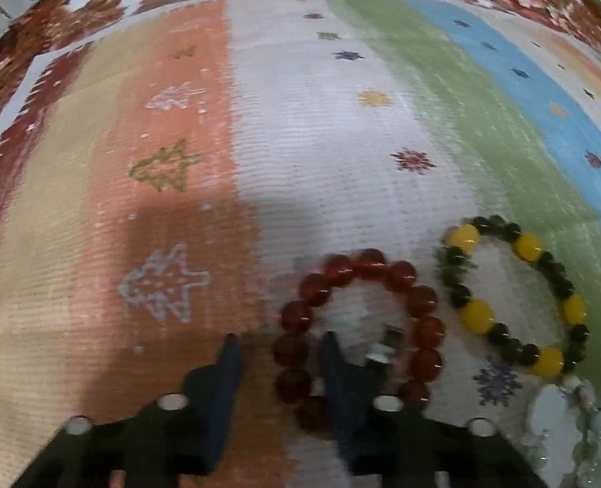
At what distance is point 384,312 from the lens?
0.12 metres

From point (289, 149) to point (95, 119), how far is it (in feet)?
0.53

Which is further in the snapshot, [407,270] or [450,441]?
[407,270]

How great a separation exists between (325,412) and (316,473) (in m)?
0.02

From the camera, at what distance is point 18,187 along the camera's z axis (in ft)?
0.55

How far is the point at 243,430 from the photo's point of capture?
0.321ft

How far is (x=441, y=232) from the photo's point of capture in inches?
5.49

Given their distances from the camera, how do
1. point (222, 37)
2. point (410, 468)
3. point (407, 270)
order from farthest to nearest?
point (222, 37) → point (407, 270) → point (410, 468)

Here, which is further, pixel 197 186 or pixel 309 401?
pixel 197 186

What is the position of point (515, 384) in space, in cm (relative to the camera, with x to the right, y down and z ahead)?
(9.1, 5.6, 10.2)

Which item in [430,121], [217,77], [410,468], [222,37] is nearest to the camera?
[410,468]

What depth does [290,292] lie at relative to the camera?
0.13m

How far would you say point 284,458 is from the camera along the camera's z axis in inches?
3.63

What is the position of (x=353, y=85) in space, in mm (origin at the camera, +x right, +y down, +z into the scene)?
(37, -109, 199)

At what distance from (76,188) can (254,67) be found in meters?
0.15

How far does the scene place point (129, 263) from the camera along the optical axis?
133 millimetres

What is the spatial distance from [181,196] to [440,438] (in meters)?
0.15

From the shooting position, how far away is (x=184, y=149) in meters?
0.17

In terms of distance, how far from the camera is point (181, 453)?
0.192 ft

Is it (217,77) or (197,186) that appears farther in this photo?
(217,77)

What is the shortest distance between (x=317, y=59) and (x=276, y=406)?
233 mm

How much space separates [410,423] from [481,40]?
396 mm

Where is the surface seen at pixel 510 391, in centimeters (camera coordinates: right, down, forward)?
(8.8, 5.8, 10.0)
